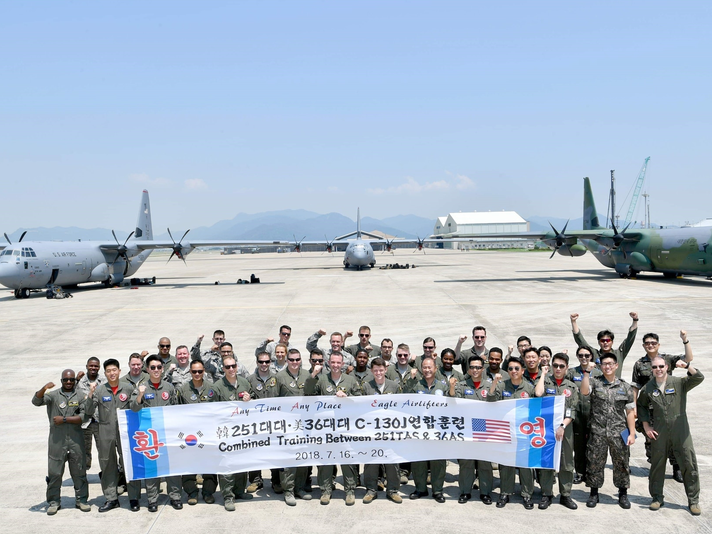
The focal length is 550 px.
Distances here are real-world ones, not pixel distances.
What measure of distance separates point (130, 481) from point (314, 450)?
2.29 m

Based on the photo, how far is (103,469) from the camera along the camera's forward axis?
6908 mm

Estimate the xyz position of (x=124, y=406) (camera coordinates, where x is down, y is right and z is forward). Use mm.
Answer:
(1770, -2917, 6992)

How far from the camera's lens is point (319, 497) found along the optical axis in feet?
23.6

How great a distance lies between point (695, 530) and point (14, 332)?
69.4 ft

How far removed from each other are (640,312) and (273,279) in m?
28.3

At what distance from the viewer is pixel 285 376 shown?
7690mm

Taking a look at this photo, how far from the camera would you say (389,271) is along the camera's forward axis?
171 ft

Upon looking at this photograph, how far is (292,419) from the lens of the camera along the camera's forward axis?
7161 millimetres

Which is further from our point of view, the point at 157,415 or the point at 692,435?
the point at 692,435

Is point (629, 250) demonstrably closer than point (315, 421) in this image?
No

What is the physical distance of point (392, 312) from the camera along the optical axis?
75.5ft

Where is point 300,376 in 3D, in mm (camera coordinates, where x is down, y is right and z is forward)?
(1556, -781, 7813)

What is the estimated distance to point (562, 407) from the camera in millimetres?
6833

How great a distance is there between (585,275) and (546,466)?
36.5 meters

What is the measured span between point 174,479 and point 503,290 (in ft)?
85.3

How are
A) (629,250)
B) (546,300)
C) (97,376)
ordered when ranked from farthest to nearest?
(629,250), (546,300), (97,376)

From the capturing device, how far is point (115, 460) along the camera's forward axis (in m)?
6.94

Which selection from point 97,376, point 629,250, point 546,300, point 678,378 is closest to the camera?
point 678,378

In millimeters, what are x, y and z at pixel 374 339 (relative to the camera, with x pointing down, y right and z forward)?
(2292, 601, 17294)

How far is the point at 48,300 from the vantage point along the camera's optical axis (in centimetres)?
3018

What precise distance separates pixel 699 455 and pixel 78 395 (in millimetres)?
8704

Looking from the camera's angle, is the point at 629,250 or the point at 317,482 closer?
the point at 317,482
